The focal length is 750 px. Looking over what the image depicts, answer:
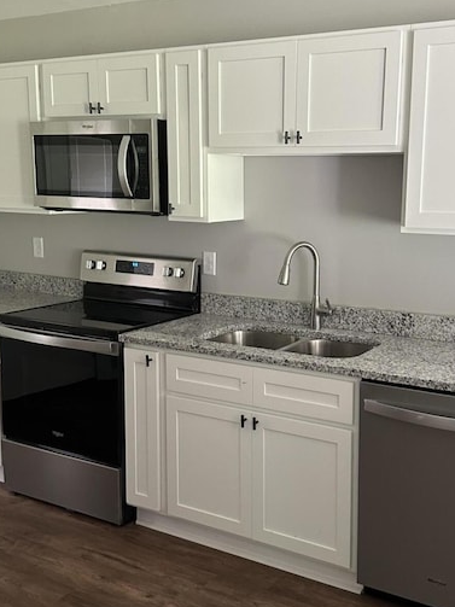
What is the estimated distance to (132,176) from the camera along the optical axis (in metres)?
3.42

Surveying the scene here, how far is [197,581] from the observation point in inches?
116

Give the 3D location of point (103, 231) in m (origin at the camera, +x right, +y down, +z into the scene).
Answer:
(-0.67, -0.39, 4.06)

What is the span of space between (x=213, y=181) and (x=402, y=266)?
3.00ft

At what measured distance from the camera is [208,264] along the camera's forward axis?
3659 millimetres

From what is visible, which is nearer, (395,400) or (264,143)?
(395,400)

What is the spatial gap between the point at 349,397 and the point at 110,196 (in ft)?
5.06

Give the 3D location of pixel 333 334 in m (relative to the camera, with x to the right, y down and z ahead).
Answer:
(0.45, 0.13, 3.15)

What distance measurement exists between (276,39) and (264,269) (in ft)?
3.42

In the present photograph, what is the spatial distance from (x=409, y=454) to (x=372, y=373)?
11.9 inches

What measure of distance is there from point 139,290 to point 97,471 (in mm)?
939

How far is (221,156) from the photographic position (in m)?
3.34

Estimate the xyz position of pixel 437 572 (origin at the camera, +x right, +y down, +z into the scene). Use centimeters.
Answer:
(73, 93, 255)

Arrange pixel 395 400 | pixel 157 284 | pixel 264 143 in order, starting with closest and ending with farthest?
1. pixel 395 400
2. pixel 264 143
3. pixel 157 284

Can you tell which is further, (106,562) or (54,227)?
(54,227)

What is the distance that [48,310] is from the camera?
148 inches

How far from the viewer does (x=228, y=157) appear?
3.39 meters

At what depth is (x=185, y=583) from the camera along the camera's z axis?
2926 mm

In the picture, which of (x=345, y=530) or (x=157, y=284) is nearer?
(x=345, y=530)

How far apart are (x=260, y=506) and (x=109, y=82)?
2.01 meters

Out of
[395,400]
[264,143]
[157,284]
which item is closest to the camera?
[395,400]

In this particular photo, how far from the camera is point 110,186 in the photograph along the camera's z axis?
350cm

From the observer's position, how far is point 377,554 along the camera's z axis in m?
2.68
